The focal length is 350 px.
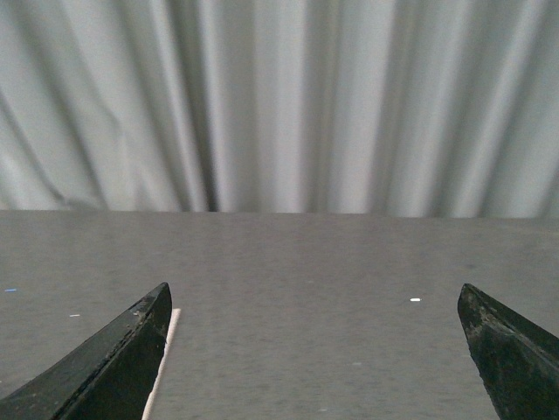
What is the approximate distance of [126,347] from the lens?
74mm

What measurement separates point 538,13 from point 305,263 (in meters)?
0.510

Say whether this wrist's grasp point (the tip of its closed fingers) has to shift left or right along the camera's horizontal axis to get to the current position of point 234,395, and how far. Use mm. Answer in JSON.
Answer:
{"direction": "left", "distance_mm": 56}

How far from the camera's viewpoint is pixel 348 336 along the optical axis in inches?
17.21

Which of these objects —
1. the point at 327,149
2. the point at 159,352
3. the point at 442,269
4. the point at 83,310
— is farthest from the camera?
the point at 327,149

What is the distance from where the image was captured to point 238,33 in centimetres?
55.2

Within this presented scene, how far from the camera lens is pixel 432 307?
47.8 cm

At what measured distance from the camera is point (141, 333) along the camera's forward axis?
0.080 meters

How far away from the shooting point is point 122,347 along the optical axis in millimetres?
73

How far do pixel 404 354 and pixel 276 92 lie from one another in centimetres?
45.1

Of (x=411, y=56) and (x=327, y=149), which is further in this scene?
(x=327, y=149)

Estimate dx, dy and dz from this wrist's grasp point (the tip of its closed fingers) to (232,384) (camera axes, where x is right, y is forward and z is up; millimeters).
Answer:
(-60, 281, -165)

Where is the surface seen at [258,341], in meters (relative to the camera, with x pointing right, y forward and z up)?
(-0.027, 0.431, -0.158)

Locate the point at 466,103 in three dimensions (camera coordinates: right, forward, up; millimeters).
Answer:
(333, 615, 197)

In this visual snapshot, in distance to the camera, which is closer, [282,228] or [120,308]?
[120,308]

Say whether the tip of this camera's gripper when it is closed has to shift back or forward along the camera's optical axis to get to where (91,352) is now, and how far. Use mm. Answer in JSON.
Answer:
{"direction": "back", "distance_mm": 30}

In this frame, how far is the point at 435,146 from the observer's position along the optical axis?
24.39 inches

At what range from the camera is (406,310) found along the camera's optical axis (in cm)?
47.5

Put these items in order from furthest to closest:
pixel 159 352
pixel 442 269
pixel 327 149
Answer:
pixel 327 149 > pixel 442 269 > pixel 159 352

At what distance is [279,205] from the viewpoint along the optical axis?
0.716 meters

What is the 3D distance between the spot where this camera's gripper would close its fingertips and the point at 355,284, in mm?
441

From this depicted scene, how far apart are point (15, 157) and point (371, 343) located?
0.707 meters

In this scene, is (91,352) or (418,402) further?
(418,402)

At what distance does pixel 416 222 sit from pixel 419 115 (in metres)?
0.201

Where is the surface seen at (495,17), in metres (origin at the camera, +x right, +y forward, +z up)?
(0.339, 0.542, 0.308)

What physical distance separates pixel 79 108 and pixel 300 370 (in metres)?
0.567

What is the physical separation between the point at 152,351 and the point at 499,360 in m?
0.085
